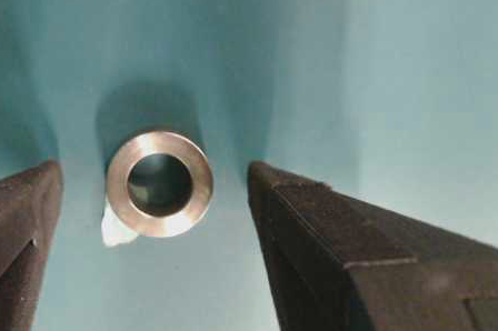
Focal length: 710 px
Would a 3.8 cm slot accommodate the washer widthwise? yes
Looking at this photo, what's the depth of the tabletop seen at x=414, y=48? 15.9 cm
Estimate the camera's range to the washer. 16.3 cm
